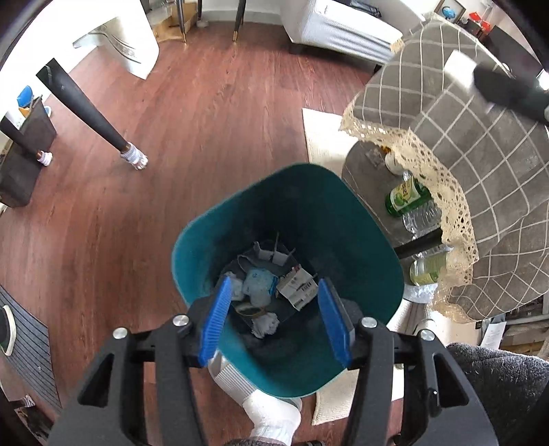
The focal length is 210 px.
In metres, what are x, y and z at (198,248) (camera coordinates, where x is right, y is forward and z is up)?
(-0.093, 0.252, -0.026)

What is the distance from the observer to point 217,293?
9.9 centimetres

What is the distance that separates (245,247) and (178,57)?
38.71 inches

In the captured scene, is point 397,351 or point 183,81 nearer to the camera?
point 397,351

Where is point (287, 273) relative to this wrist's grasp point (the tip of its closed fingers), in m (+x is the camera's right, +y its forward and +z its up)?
(0.033, 0.326, -0.067)

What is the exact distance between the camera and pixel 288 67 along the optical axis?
753 mm

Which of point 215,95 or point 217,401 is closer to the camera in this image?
point 217,401

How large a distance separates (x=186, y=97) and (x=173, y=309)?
2.232 ft

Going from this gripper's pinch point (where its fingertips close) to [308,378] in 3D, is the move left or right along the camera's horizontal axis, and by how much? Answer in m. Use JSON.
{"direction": "right", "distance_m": 0.041}

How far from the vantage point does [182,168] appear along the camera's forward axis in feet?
1.71

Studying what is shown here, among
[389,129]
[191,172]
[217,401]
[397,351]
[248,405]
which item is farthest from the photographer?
[191,172]

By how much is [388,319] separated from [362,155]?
396 mm

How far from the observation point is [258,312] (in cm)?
42.5

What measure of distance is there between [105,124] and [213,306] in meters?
0.47

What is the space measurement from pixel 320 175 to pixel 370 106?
150 mm

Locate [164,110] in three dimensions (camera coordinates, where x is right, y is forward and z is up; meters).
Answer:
(-0.371, 0.573, 0.399)

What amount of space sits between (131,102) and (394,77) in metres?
0.85

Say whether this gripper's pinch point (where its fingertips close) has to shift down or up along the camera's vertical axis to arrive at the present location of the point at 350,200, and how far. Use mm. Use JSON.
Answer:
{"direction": "up", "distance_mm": 68}

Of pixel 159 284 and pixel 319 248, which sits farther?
pixel 159 284

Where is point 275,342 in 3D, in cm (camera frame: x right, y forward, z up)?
(0.6, 38.7, -23.7)

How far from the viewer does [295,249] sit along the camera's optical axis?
0.46m

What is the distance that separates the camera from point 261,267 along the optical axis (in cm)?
46.6

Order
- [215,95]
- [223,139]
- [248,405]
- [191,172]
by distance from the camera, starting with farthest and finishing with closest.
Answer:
[215,95]
[223,139]
[191,172]
[248,405]

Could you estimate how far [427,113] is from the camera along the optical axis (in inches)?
5.88

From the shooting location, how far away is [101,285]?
0.39 meters

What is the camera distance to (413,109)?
0.21 meters

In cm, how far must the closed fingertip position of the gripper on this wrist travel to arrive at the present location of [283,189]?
17.2
